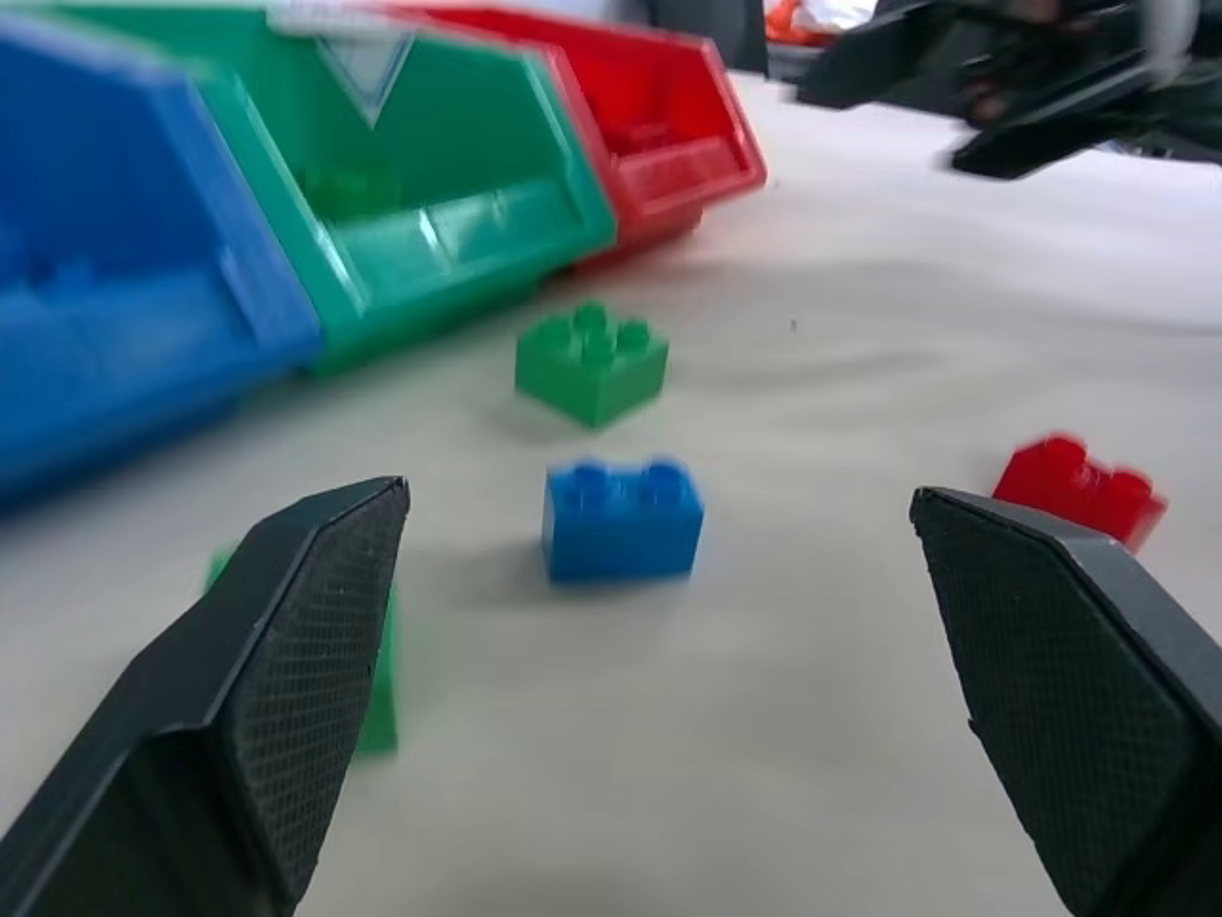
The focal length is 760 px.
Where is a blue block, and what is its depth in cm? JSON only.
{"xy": [617, 524], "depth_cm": 15.4}
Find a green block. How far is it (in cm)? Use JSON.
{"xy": [592, 363], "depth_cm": 20.5}
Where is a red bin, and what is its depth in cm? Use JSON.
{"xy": [652, 100], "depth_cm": 37.3}
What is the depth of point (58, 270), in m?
0.214
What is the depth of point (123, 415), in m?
0.144
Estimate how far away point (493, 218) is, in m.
0.224
